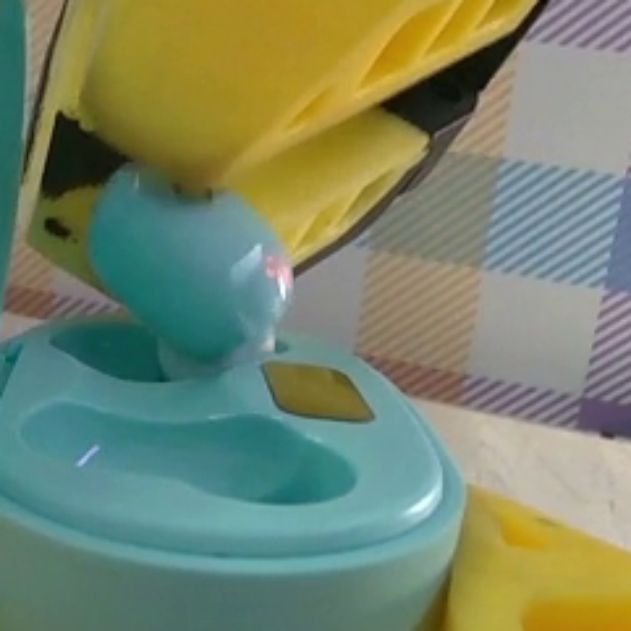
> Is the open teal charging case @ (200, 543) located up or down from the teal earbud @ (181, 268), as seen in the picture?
down
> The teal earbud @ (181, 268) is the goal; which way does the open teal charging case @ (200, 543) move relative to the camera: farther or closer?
farther
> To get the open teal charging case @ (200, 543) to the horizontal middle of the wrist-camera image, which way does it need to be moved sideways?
right
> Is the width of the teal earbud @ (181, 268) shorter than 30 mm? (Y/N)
Y
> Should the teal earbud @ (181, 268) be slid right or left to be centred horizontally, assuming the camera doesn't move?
right
